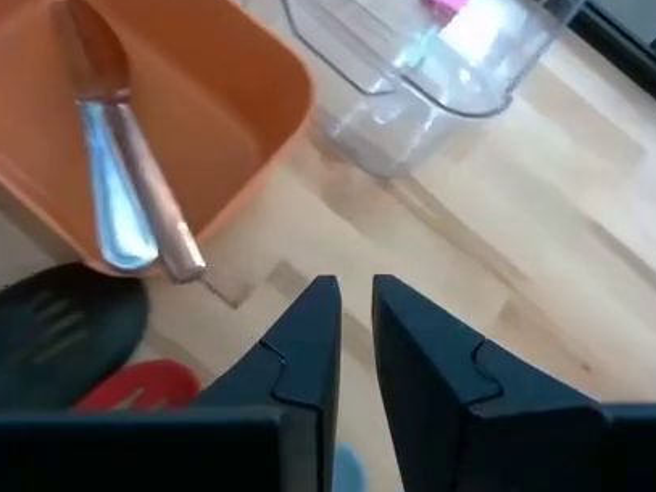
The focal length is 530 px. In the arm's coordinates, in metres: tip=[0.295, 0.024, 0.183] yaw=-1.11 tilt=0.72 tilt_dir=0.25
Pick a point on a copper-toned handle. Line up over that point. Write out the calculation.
Copper-toned handle: pixel (157, 200)
Spot straight below the gripper: (271, 362)
Gap right in the image ≈ -0.060 m
Gap up in the image ≈ 0.061 m
Image right, in the arm's axes = (cos(yaw), sin(yaw)) = (cos(-1.11), sin(-1.11)) = (0.445, -0.896)
Image up, in the arm's axes = (-sin(yaw), cos(yaw)) = (0.896, 0.445)
Move = gap right · image right + gap up · image up = -0.060 · (0.445, -0.896) + 0.061 · (0.896, 0.445) = (0.028, 0.081) m
New position = tip + move = (0.295, 0.024) + (0.028, 0.081) = (0.323, 0.105) m
Distance to move = √(0.028² + 0.081²) = 0.086 m
Lined up before the move (within 0.02 m)? 0.086 ≥ 0.02, so no
